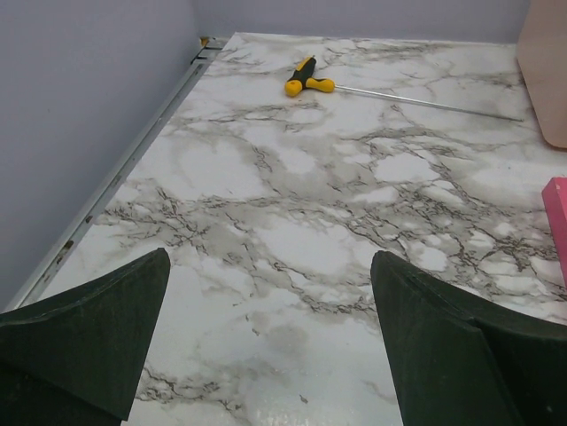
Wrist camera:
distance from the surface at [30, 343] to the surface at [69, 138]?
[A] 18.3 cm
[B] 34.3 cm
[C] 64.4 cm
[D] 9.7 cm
B
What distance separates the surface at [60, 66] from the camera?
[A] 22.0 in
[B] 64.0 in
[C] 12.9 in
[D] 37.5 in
C
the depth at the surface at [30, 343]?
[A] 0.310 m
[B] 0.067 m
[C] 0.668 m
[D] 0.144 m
B
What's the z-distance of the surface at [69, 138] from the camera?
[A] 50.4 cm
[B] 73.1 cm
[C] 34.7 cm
C
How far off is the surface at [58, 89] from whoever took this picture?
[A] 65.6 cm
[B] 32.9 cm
B
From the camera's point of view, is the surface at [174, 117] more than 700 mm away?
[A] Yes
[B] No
B
